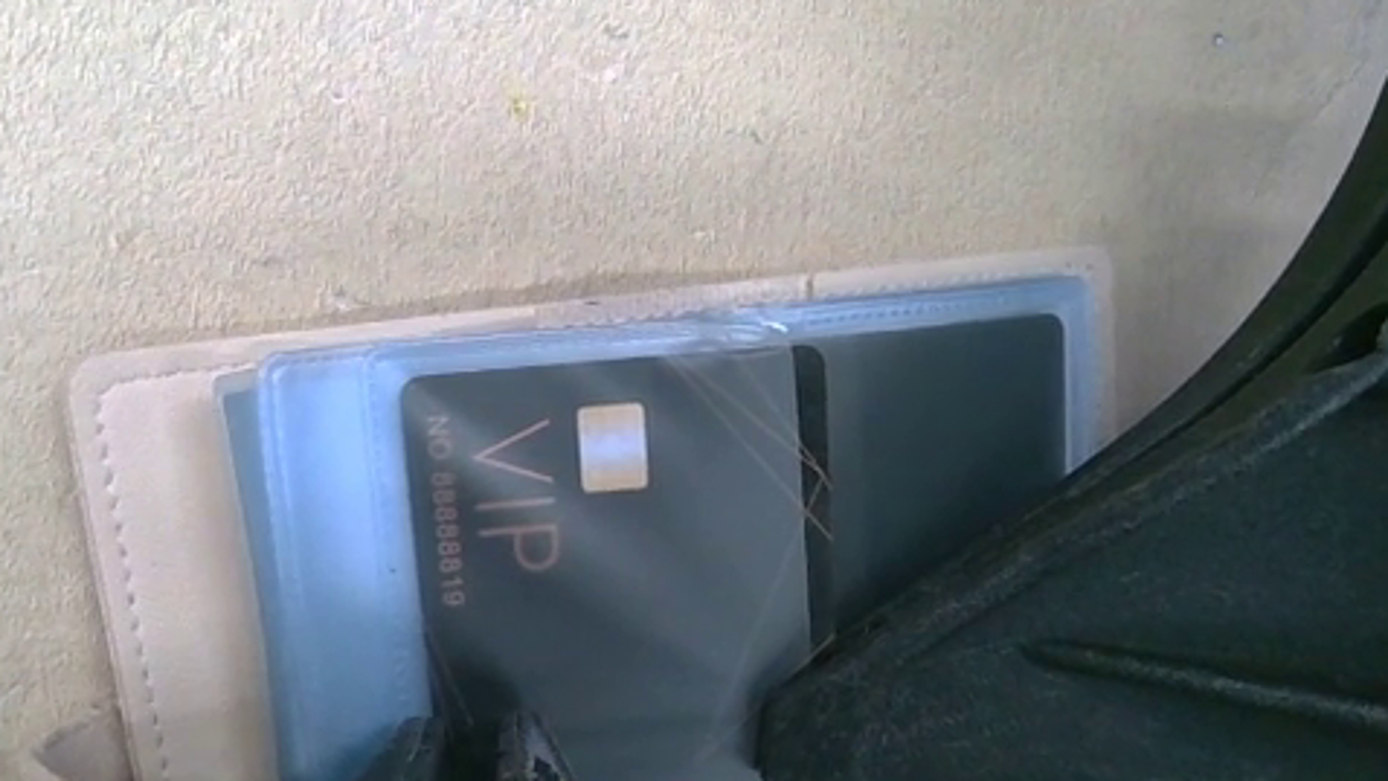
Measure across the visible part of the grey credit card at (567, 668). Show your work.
Actual size: about 5.3 cm
Endpoints: (433, 678), (807, 651)
Apparent size = sqrt((807 - 433)^2 + (678 - 651)^2) = 375 px
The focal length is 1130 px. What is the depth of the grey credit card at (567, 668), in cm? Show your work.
Distance = focal length * actual size / apparent size = 1130 * 5.3 / 375 = 16.0 cm
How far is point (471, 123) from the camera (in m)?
0.143
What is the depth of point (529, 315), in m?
0.151
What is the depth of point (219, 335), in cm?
13.7
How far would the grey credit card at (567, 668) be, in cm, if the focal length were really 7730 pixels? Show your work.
Distance = focal length * actual size / apparent size = 7730 * 5.3 / 375 = 109.3 cm
